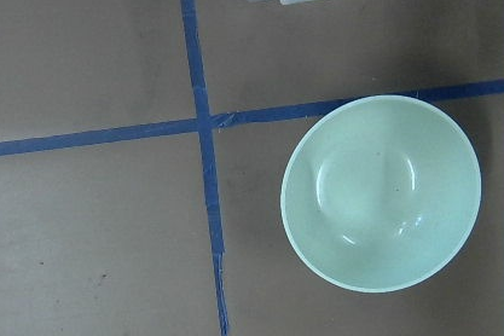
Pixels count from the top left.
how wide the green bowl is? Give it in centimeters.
About 13.4 centimeters across.

